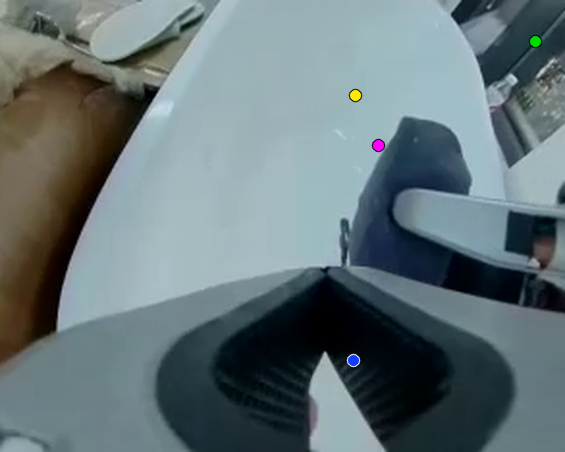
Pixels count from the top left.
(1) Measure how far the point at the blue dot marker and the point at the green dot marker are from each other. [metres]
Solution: 1.458 meters
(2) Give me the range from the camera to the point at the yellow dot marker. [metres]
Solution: 0.884 meters
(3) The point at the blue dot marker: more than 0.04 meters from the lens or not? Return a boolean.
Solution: true
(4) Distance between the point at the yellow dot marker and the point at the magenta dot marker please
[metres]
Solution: 0.195 meters
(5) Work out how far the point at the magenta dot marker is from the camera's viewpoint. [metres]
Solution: 0.869 meters
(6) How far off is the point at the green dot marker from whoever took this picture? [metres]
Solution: 0.771 meters
